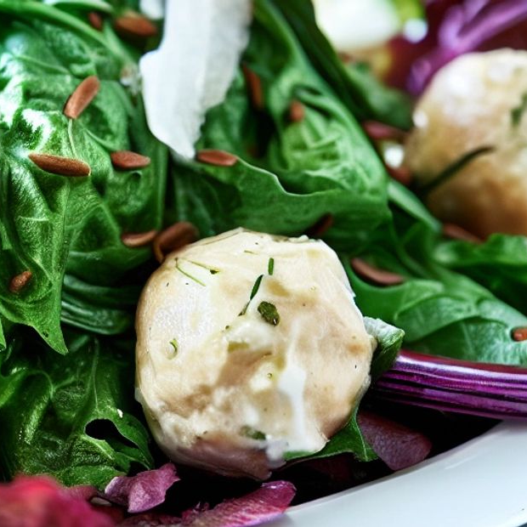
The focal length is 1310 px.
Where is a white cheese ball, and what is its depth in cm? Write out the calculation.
Pixel: (250, 351)
Edge pixels: (190, 465), (307, 240)
Span in pixels = sqrt((307 - 190)^2 + (465 - 240)^2) = 254 px
Real span ≈ 3.4 cm
Distance from the camera = focal length * real span / span in pixels = 1310 * 3.4 / 254 = 17.5 cm
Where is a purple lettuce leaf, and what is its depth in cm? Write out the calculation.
Pixel: (141, 488)
Edge pixels: (106, 500), (178, 477)
Span in pixels = sqrt((178 - 106)^2 + (500 - 477)^2) = 76 px
Real span ≈ 1.0 cm
Distance from the camera = focal length * real span / span in pixels = 1310 * 1.0 / 76 = 17.2 cm
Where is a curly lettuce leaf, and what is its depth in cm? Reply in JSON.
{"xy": [65, 409], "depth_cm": 18.9}
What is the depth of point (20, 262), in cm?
18.1
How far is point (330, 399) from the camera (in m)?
0.176
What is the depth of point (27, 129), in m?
0.188
